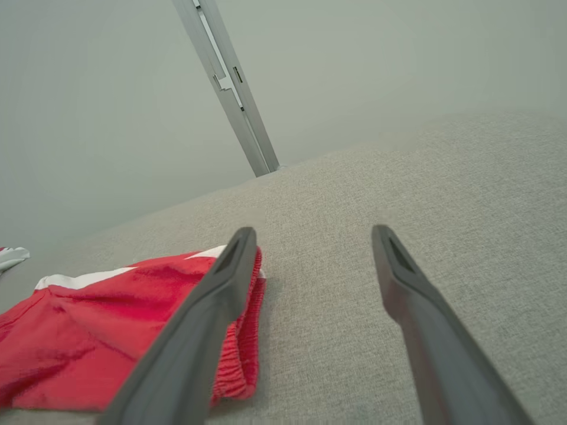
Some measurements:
[request] Quick one: depth of point column 257, row 308?
[reply] That's 22.4 cm.
[request] Camera-to-point column 244, row 213 range?
[reply] 36.4 cm from the camera.
[request] How far away from the viewer does point column 82, row 32 sit?
[reply] 60.9 cm, roughly.
[request] How far back from the lens is point column 556, row 313?
[reply] I'd say 15.2 cm.
[request] What's the distance to point column 110, row 99 from the camera position?
[reply] About 68.0 cm from the camera.
